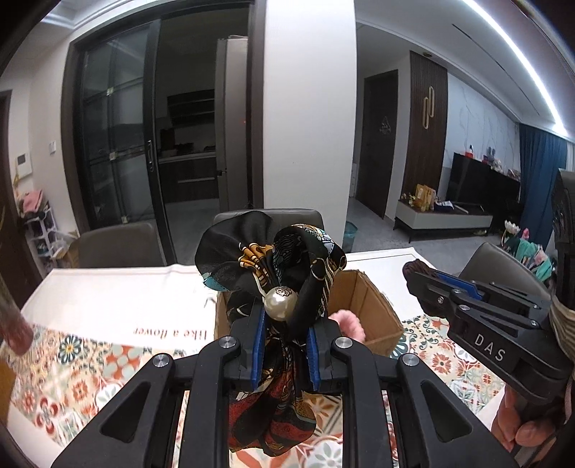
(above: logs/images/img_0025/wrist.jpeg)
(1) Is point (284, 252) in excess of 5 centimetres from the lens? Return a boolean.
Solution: True
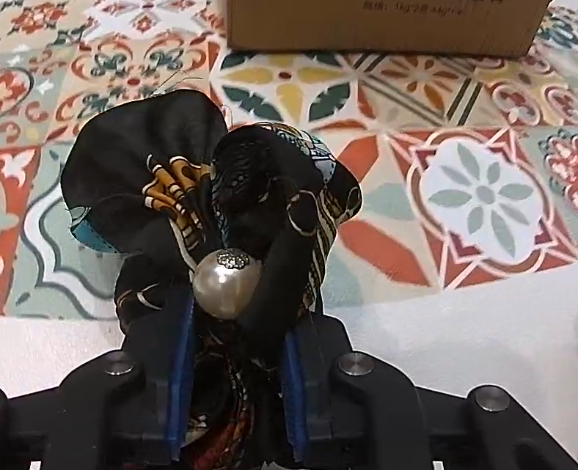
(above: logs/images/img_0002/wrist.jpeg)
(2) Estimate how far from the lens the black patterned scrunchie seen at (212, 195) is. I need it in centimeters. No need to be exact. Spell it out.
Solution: Ten centimetres.
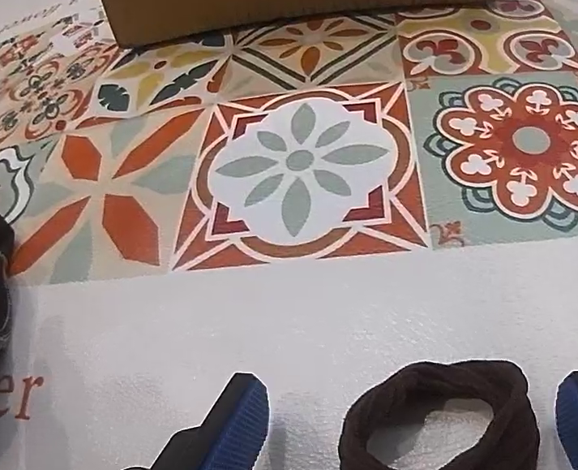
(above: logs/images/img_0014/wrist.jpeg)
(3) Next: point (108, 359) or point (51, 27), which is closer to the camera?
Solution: Point (108, 359).
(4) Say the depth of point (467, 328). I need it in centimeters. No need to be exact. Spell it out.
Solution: Thirteen centimetres.
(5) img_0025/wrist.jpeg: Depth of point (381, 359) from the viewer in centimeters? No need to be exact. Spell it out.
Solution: Seven centimetres.
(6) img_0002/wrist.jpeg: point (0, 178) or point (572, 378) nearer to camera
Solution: Point (572, 378).
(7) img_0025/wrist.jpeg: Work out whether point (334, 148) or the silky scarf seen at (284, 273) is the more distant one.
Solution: Point (334, 148).
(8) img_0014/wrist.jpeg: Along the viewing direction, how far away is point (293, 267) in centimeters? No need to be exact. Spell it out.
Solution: Sixteen centimetres.
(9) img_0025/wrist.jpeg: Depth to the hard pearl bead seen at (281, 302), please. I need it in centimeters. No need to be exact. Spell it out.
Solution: Nine centimetres.
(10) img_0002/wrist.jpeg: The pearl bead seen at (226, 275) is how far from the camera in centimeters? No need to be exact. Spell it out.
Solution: Ten centimetres.
